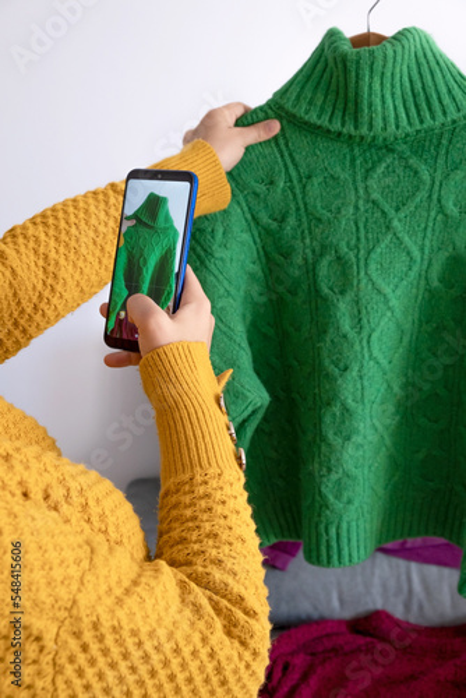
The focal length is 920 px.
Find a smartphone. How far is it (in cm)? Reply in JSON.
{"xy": [149, 247], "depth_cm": 75.0}
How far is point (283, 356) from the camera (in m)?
0.902
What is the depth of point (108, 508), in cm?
61.1
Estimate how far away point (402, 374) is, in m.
0.878
